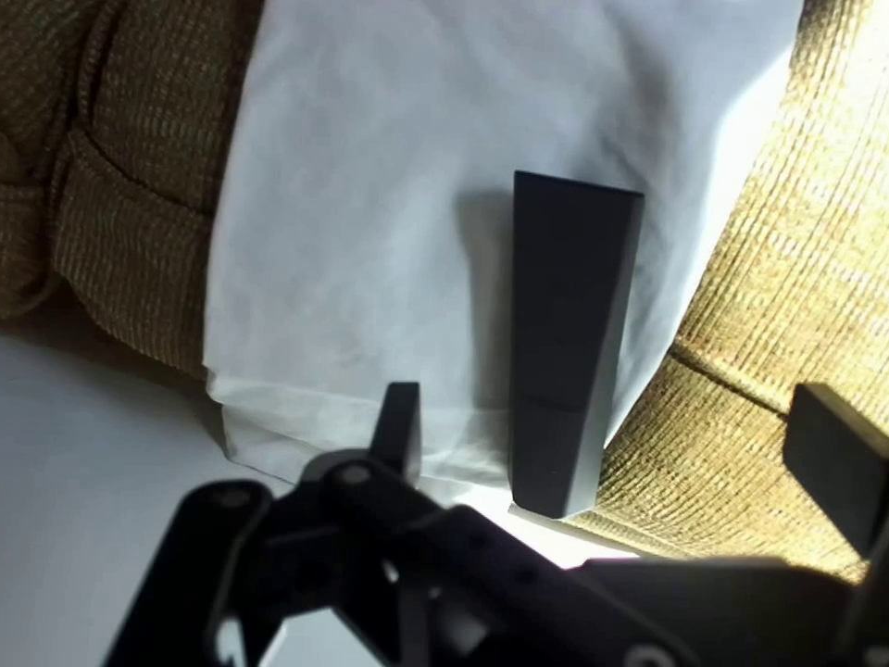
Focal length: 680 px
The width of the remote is 4.3 centimetres.
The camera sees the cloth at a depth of 26.3 centimetres.
